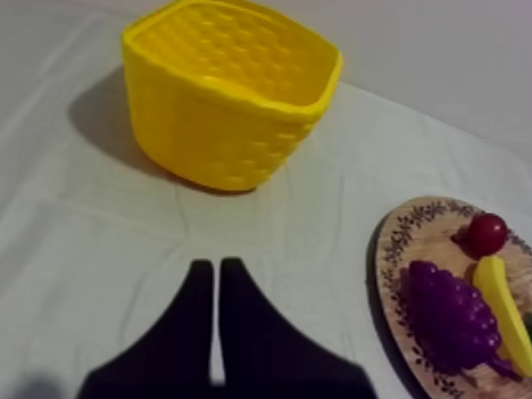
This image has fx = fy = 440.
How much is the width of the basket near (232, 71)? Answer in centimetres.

17.1

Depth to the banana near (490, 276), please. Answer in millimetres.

378

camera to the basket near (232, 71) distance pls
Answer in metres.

0.545

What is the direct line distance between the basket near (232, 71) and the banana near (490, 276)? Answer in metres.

0.391

